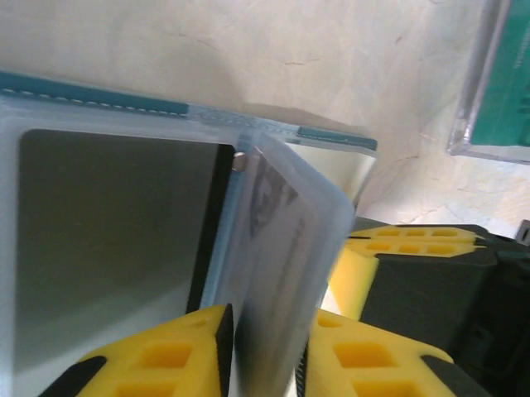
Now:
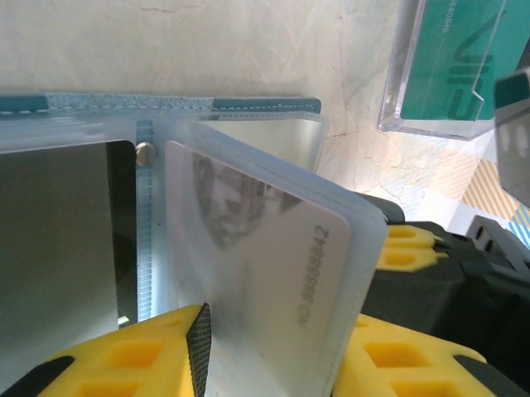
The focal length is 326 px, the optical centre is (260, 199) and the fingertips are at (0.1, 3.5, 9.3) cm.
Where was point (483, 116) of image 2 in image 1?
out of view
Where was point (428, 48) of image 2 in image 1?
[499, 81]
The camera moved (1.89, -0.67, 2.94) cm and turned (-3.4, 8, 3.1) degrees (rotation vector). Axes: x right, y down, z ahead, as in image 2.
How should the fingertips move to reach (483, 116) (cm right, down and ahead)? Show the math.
Match in image 1: out of view, so can't triangulate
Depth by eye ~ 18.4 cm
Right of the camera ~ 12.8 cm
Down from the camera ~ -4.8 cm
Offset = (right, down, depth) - fingertips = (12.8, -4.8, 18.4) - (0.1, 3.5, 9.3) = (12.7, -8.3, 9.1) cm
Would the fingertips close on that exact spot? no
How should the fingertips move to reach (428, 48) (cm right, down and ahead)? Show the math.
Match in image 1: (499, 81)
Lens distortion: small
Corrected for the turn = (499, 81) rotated by (3.4, -8, -3.1) degrees = (433, 59)
Shift in y = 59 - 48 = 11 px
Pixels from centre = 59 - 199 = -140 px
Depth = (focal length * move down - pixels from centre * move ahead) / shift = (326 * (-0.67) - (-140) * 2.94) / 11 = (-218.42 - (-411.6)) / 11 = 193.18 / 11 = 17.6 cm
Right of the camera ~ 9.2 cm
Down from the camera ~ -8.3 cm
Offset = (right, down, depth) - fingertips = (9.2, -8.3, 17.6) - (0.1, 3.5, 9.3) = (9.1, -11.8, 8.3) cm
Would the fingertips close on that exact spot? no
